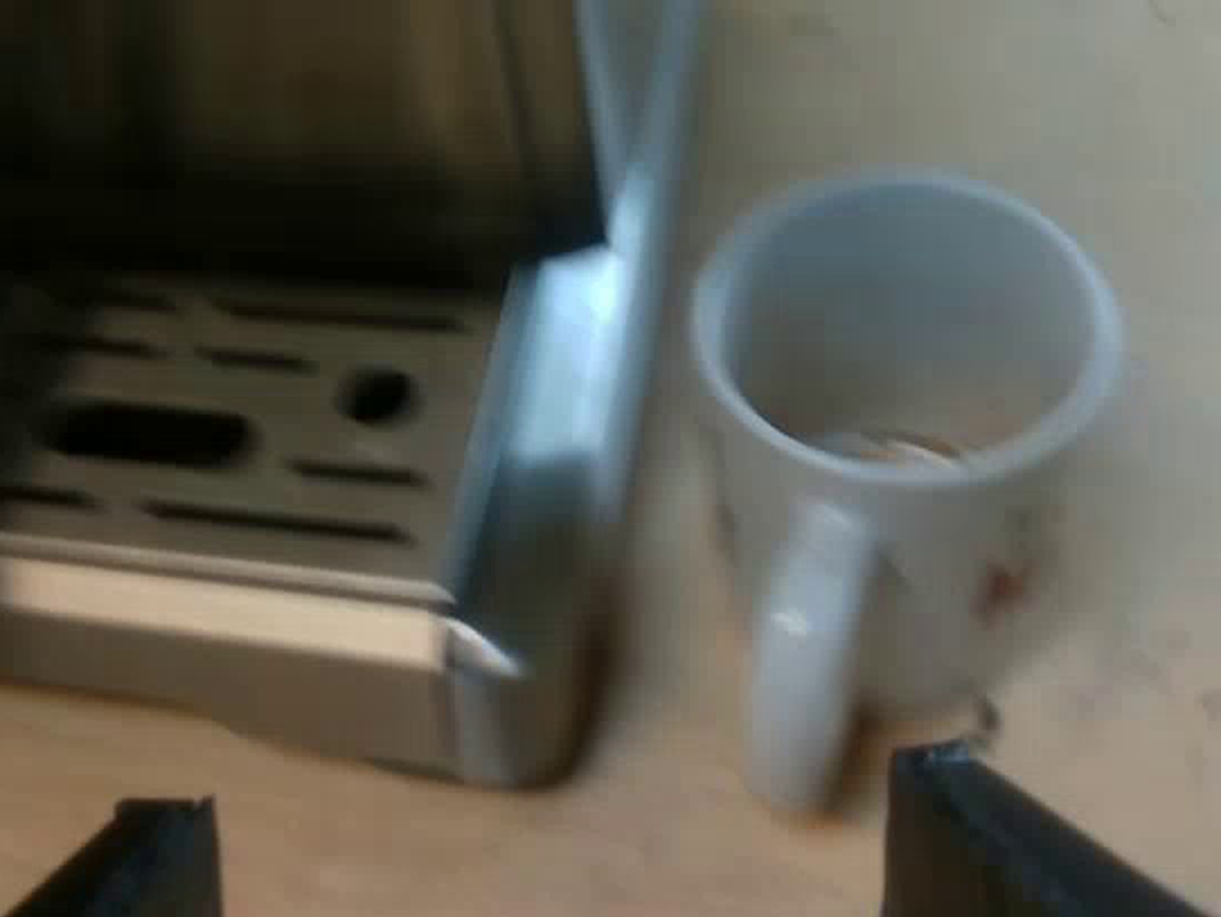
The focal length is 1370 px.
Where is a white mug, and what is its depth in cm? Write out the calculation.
Location: (908, 339)
Endpoints: (888, 174), (952, 695)
Size in pixels = √((952 - 888)² + (695 - 174)²) = 525 px
Real size ≈ 12.4 cm
Depth = focal length · real size / size in pixels = 1370 · 12.4 / 525 = 32.4 cm
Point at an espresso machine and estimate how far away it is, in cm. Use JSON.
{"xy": [217, 327], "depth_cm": 36.5}
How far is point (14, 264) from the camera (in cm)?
38.8
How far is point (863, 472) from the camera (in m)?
0.269
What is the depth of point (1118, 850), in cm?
32.1
